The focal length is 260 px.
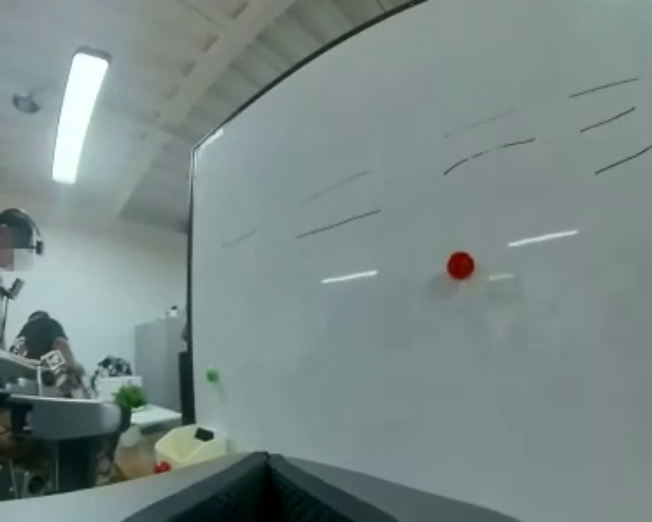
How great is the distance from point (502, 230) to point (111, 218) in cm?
378.6

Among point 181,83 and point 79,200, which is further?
point 79,200

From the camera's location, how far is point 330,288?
1.414ft

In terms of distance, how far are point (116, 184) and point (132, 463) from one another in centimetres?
311.5

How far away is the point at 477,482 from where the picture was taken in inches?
9.94

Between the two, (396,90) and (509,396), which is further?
(396,90)

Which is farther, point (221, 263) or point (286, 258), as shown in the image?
point (221, 263)

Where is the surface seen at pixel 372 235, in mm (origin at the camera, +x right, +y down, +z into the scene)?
(72, -40, 421)

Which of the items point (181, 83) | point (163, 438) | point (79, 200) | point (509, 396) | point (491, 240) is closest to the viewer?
point (509, 396)

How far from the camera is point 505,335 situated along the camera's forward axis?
0.985 ft

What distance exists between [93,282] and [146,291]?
652mm

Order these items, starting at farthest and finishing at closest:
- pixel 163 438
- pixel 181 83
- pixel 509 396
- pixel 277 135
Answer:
1. pixel 181 83
2. pixel 277 135
3. pixel 163 438
4. pixel 509 396

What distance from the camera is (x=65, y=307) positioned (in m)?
1.94

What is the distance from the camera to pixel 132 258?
9.117ft

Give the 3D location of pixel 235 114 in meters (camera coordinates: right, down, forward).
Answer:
(-0.241, -0.434, 0.716)

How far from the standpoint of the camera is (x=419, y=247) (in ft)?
1.25

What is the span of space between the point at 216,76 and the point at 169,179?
5.404 ft

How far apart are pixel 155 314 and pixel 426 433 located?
10.927 feet

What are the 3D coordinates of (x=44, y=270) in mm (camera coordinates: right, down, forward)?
(-2938, -65, 1870)

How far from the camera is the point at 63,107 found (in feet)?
3.71

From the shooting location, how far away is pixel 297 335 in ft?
1.43

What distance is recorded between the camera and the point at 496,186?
0.35 metres

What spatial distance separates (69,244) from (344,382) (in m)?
3.44
